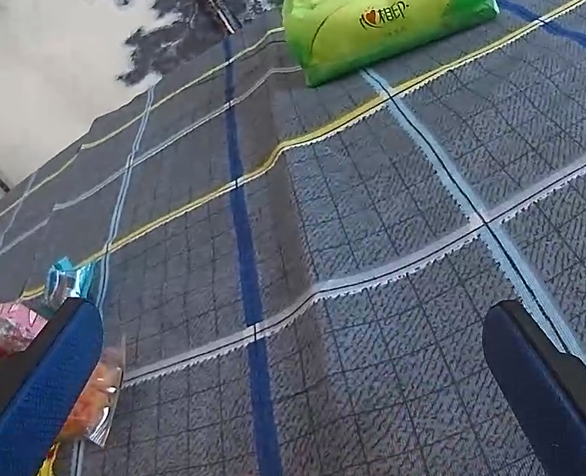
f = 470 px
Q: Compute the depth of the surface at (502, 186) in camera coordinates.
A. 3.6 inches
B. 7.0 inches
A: B
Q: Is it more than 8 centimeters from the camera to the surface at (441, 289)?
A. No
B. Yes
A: B
